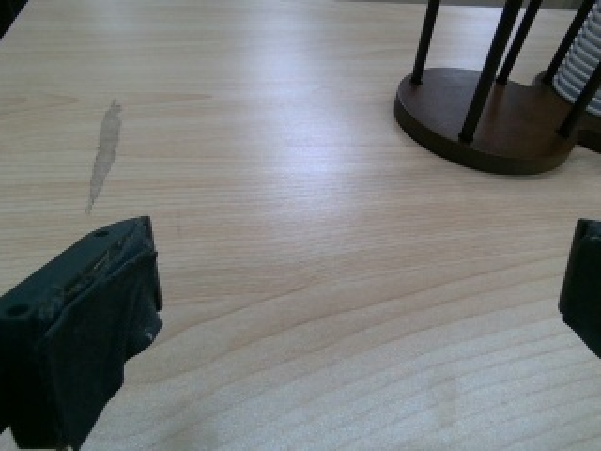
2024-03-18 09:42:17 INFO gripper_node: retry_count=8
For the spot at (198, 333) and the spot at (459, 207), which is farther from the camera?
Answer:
the spot at (459, 207)
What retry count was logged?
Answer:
8 retries
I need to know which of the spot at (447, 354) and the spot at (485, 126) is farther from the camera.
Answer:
the spot at (485, 126)
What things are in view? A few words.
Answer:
Tabletop, dark rack with rods, white ribbed object, black gripper jaws
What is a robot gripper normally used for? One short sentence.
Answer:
It is used to grasp and move objects.
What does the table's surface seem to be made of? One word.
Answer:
Wood
